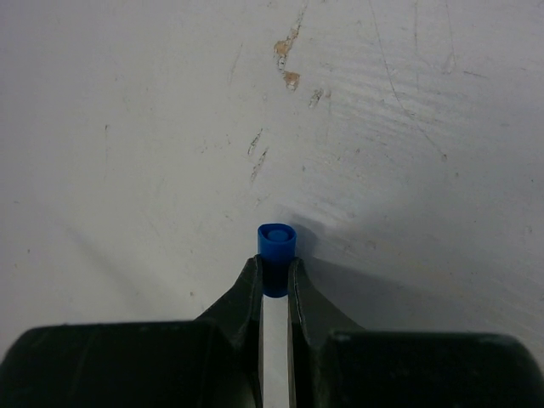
Estimate how far from the lens point (452,135) is. Answer in cm. Reply in plain English. Answer: Estimated at 11.3 centimeters.
Answer this for the image: point (493,48) closer to the camera than point (206,28)? Reply YES or NO. Answer: YES
What's the distance from my viewpoint to point (411,217)? Answer in cm. Reply in plain English. Answer: Point (411,217) sits about 12.4 centimeters away.
